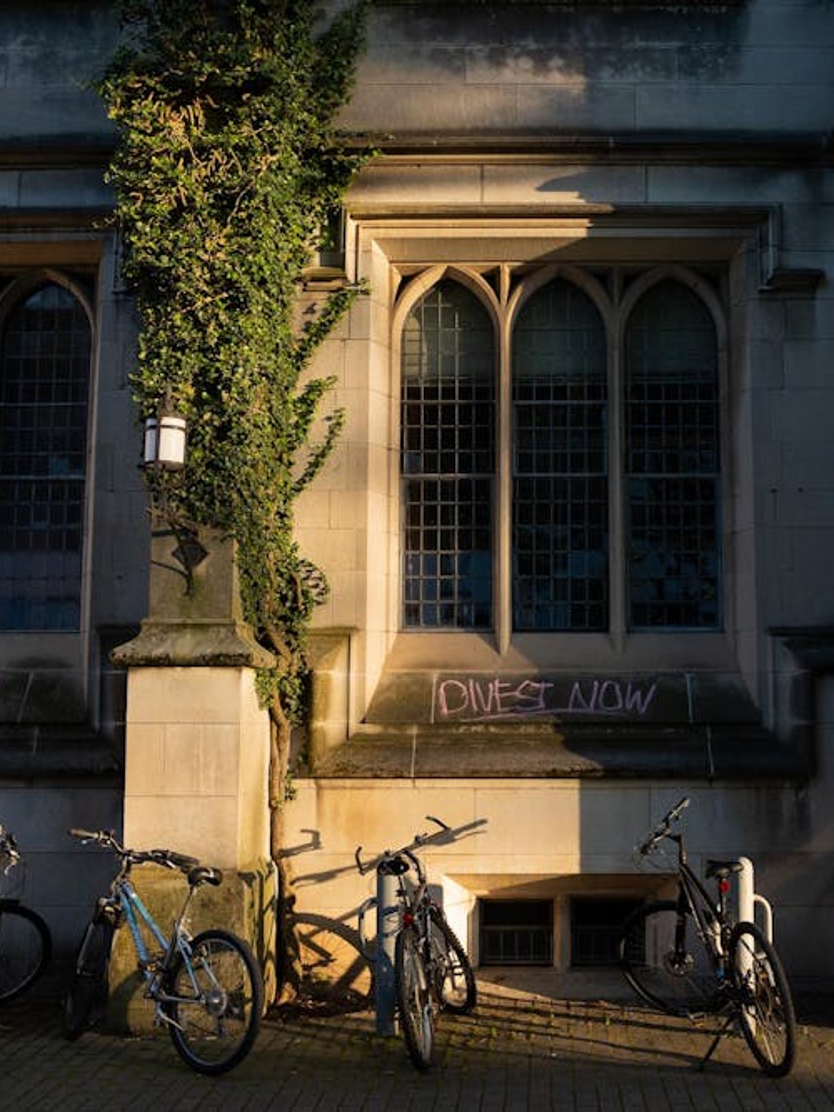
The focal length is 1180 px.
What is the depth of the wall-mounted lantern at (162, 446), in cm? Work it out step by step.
Opposite edges: (165, 415), (165, 469)
Actual size ≈ 34.8 cm
Apparent size = 469 - 415 = 54 px
Distance = focal length · actual size / apparent size = 1180 · 34.8 / 54 = 760.4 cm
